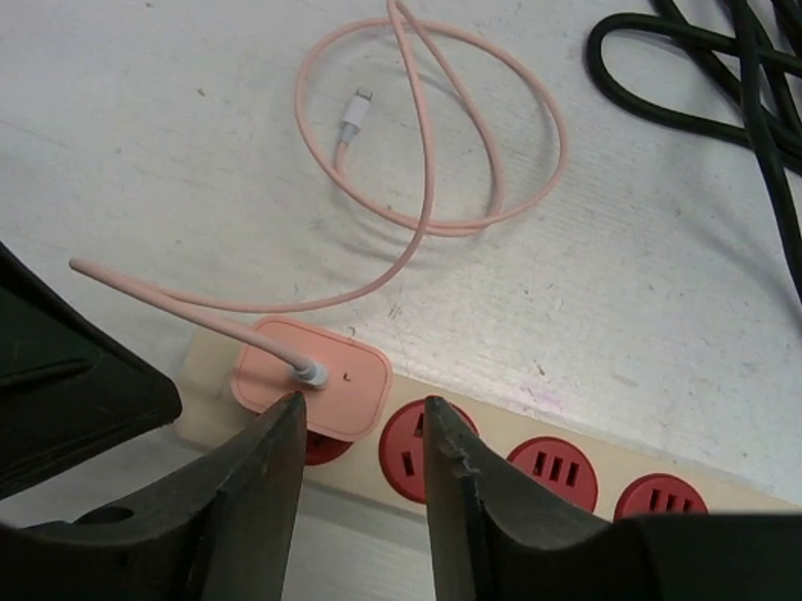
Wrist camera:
Which way in the frame, right or left, does the beige power strip at (213, 379) need to be nudged to align with the gripper? Right.
Is moving the gripper left a move away from the pink plug at (314, 384)? Yes or no? No.
Does a 0.093m forward stroke of the gripper leave the fingertips short of the beige power strip at (213, 379)? Yes or no? No.
